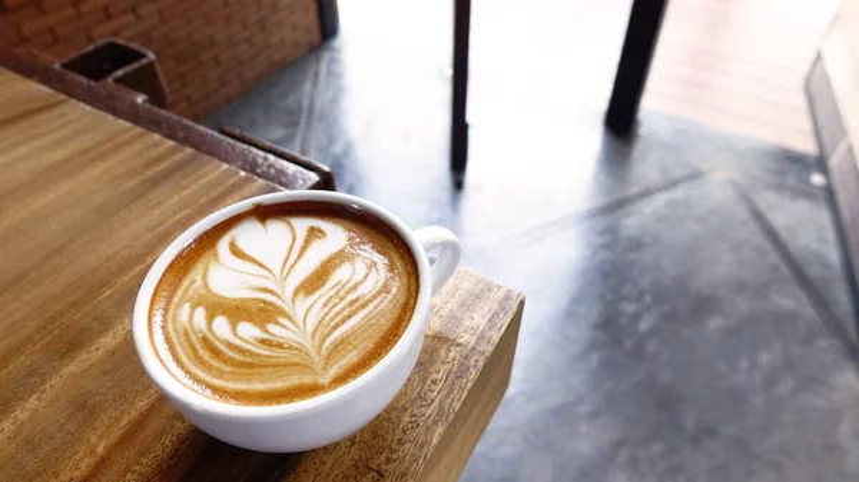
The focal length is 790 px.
**Measure the width of the cup rim from the image. Give it in centimeters. Leave out the unit.**
10.3

**Would you mind estimating how wide the white ceramic cup is? Give it in centimeters. Leave out the unit.**
10.9

**Estimate the camera's range to the white ceramic cup. Give it in centimeters. Leave out the unit.**
26.0

